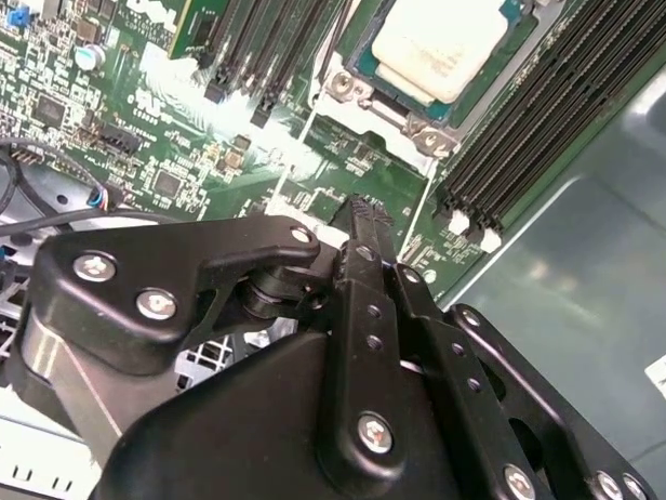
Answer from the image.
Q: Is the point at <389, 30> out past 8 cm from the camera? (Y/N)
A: Y
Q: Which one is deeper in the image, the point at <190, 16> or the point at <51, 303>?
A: Probably the point at <190, 16>.
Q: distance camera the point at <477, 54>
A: Estimated at 17.1 cm.
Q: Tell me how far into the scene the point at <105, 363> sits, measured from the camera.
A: 6.7 cm.
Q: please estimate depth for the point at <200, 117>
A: 19.3 cm.
